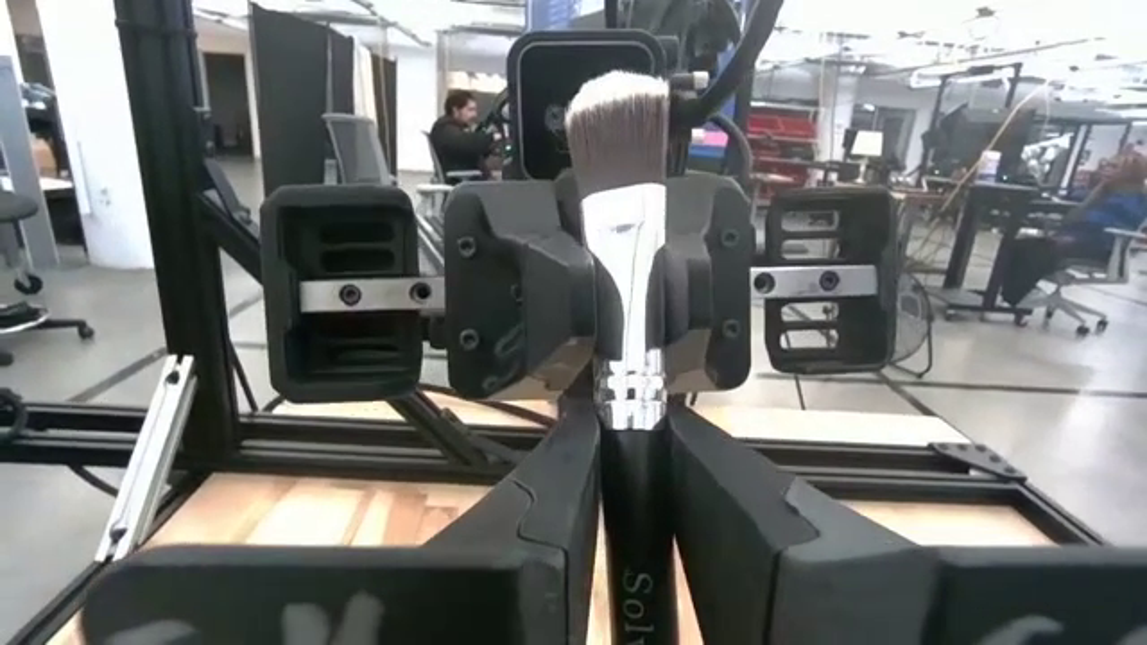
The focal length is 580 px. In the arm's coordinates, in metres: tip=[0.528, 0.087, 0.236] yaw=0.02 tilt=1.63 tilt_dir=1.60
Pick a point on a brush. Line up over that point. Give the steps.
Brush: pixel (620, 233)
Where the gripper would land: (632, 424)
Offset right in the picture ≈ -0.006 m
Offset up in the picture ≈ 0.009 m
Picture right, in the arm's axes = (cos(yaw), sin(yaw)) = (cos(0.02), sin(0.02)) = (1.000, 0.020)
Picture up, in the arm's axes = (-sin(yaw), cos(yaw)) = (-0.020, 1.000)
Move = offset right × picture right + offset up × picture up = -0.006 × (1.000, 0.020) + 0.009 × (-0.020, 1.000) = (-0.006, 0.009) m
Goal = tip + move = (0.528, 0.087) + (-0.006, 0.009) = (0.522, 0.096) m
Length of the move = √((-0.006)² + 0.009²) = 0.011 m
Already lined up (within 0.02 m)? 0.011 < 0.02, so yes
